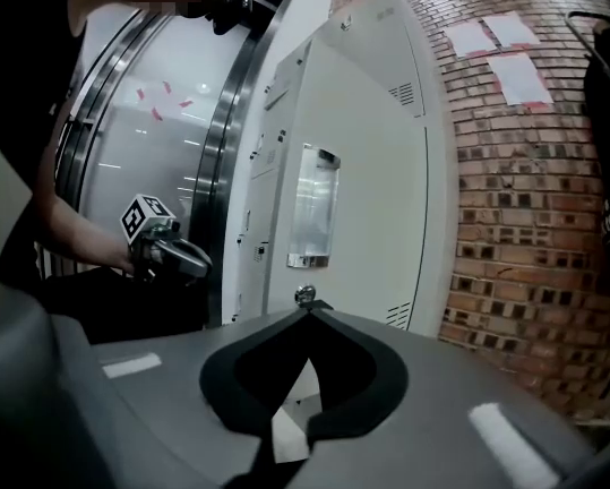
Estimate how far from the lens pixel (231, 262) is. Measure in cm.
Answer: Roughly 93.1 cm from the viewpoint.
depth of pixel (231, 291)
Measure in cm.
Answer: I'd say 94.8 cm.
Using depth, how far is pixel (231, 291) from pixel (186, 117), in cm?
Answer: Somewhere around 111.1 cm.
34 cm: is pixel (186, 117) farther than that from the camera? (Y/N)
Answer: Y
